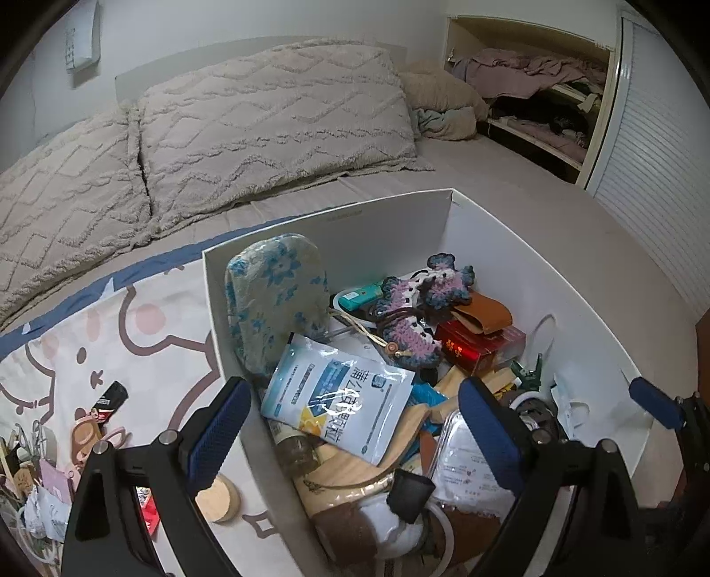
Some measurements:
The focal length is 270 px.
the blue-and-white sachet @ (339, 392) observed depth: 174 mm
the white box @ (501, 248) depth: 236 mm
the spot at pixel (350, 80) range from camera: 489 mm
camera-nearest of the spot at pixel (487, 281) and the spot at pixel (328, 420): The spot at pixel (328, 420)
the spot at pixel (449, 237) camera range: 300 mm
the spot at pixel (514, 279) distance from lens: 233 mm
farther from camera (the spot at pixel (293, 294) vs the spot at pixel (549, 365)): The spot at pixel (549, 365)
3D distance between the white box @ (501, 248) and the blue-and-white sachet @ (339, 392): 202 mm
